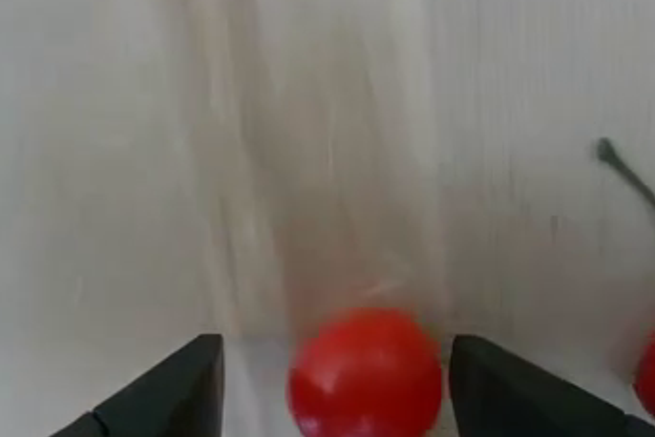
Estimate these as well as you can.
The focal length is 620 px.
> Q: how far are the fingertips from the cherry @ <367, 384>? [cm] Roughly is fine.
1
